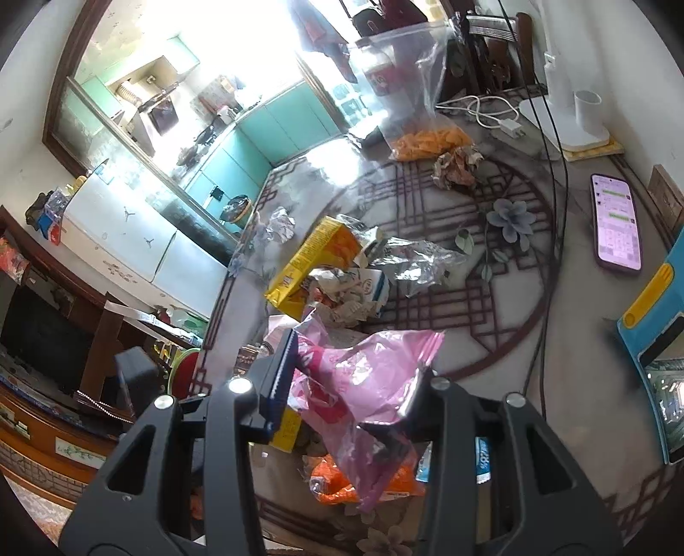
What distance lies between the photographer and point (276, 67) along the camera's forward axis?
7.560ft

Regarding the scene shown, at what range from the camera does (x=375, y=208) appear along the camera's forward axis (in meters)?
0.453

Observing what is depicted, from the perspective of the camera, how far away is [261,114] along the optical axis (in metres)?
2.375

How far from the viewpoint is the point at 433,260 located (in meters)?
0.303

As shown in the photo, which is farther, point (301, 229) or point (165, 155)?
point (165, 155)

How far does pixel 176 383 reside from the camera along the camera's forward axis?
64.1 cm

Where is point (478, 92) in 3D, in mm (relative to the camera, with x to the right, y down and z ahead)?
(543, -694, 759)

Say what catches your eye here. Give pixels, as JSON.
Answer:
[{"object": "pink wrapper", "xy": [368, 377]}]

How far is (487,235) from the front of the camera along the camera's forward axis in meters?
0.311

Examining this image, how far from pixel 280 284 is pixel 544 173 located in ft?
1.418

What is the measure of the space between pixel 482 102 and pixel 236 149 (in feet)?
8.507

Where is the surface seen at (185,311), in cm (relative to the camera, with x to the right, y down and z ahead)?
(-121.0, 33.5, 178.0)

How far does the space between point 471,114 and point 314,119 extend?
2.372 meters

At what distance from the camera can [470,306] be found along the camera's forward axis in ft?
0.910

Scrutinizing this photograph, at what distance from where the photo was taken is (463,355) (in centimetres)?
25.2

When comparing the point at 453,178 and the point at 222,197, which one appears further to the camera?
the point at 222,197

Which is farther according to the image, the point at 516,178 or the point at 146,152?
the point at 146,152

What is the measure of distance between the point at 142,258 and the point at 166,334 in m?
1.010
